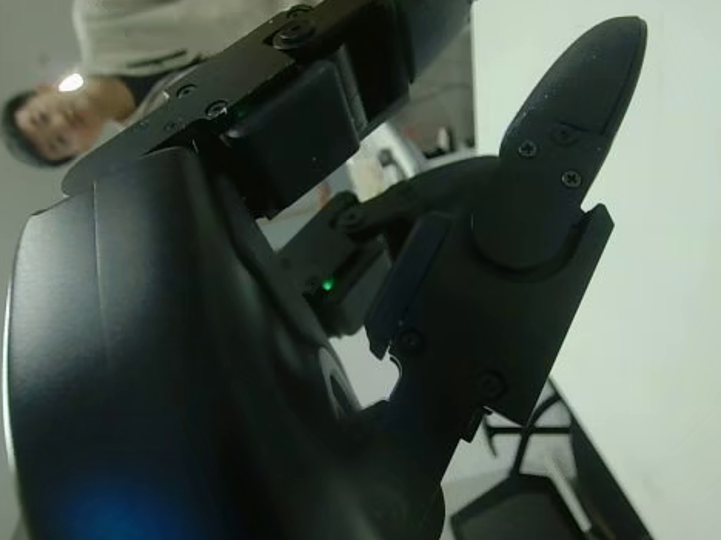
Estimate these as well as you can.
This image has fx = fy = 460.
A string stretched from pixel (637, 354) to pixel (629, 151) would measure 203 mm.
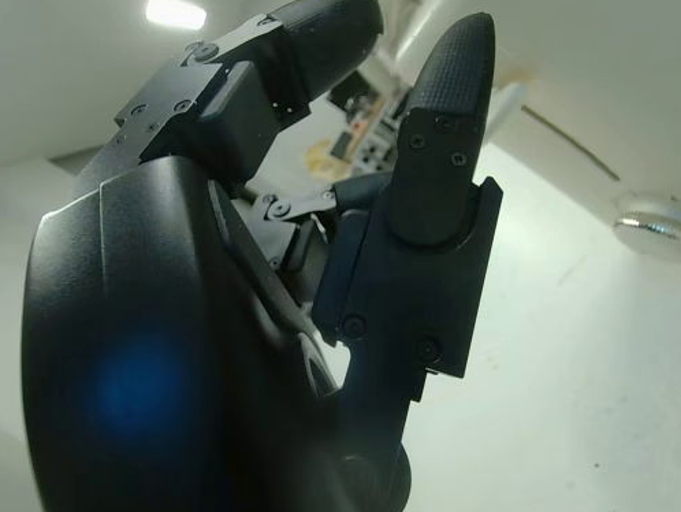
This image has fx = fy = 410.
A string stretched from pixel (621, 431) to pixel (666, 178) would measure 109 mm.
